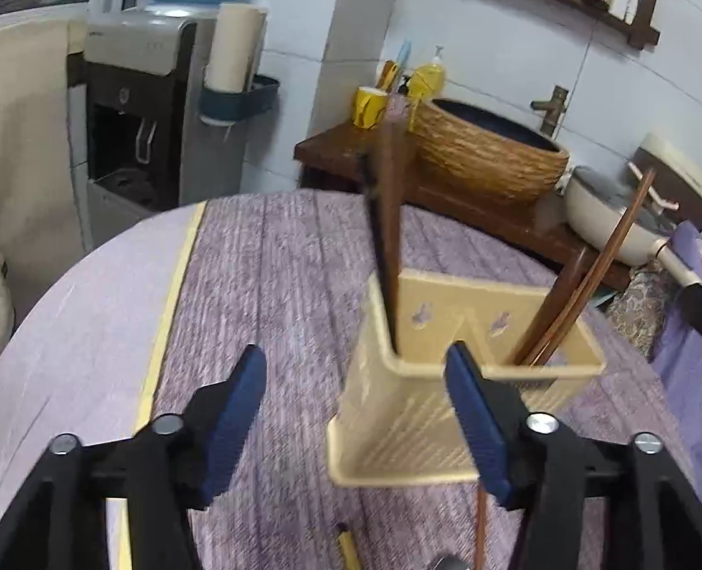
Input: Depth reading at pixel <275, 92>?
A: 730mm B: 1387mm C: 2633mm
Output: A
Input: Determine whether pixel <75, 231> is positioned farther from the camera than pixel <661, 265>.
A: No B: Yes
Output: B
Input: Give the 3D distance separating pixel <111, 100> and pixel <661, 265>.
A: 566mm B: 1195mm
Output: B
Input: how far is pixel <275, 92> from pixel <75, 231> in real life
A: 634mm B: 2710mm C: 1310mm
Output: A
